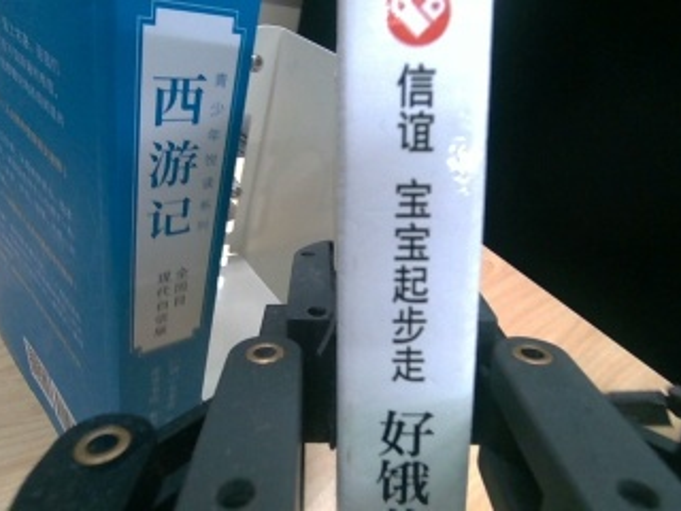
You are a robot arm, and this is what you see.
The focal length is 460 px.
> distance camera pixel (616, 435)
5.7 cm from the camera.
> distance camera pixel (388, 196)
6.2 cm from the camera.
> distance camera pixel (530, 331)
39.7 cm from the camera.
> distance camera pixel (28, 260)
14.7 cm from the camera.
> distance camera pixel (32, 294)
15.7 cm from the camera.
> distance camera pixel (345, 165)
6.2 cm from the camera.
